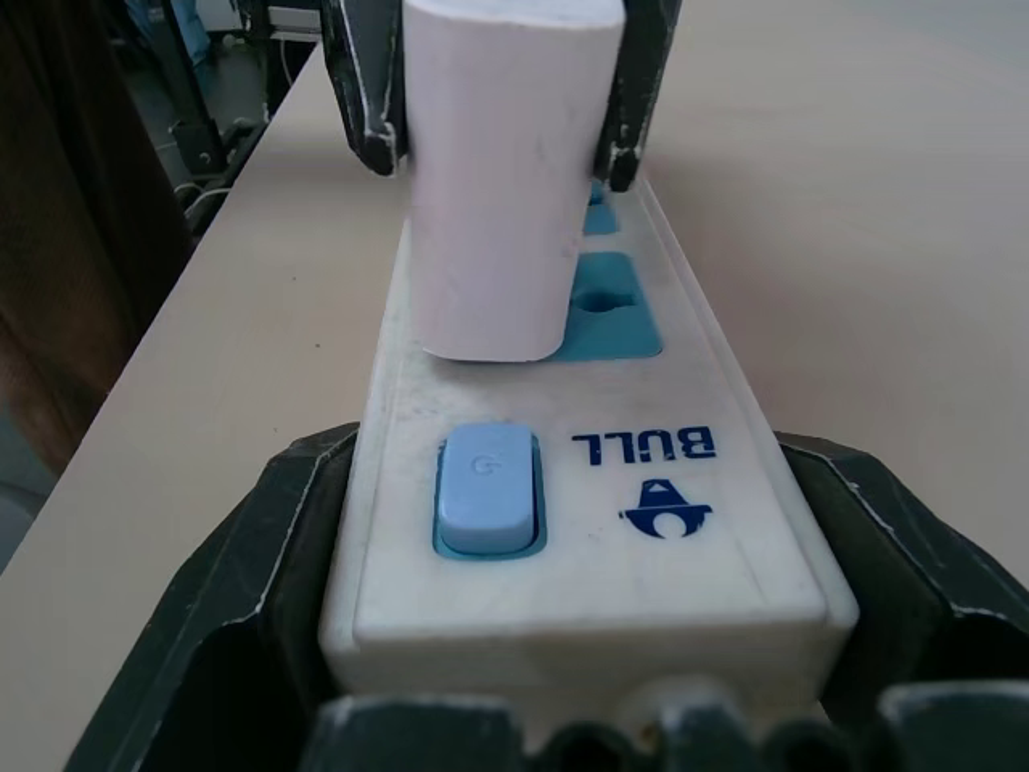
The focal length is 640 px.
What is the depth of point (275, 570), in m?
0.061
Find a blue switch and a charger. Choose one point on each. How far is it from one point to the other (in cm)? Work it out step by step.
Blue switch: pixel (487, 489), depth ≈ 7.2 cm
Charger: pixel (497, 177), depth ≈ 7.4 cm
Difference across the image ≈ 3.6 cm
Depth difference = 7.4 - 7.2 = 0.2 cm
Distance = sqrt(difference across the image^2 + depth difference^2) = sqrt(3.6^2 + 0.2^2) = 3.6 cm
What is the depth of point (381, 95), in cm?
7.4
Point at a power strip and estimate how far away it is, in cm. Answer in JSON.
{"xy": [724, 531], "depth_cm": 7.1}
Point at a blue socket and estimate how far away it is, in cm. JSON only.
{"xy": [614, 306], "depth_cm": 10.6}
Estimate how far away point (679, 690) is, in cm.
6.7
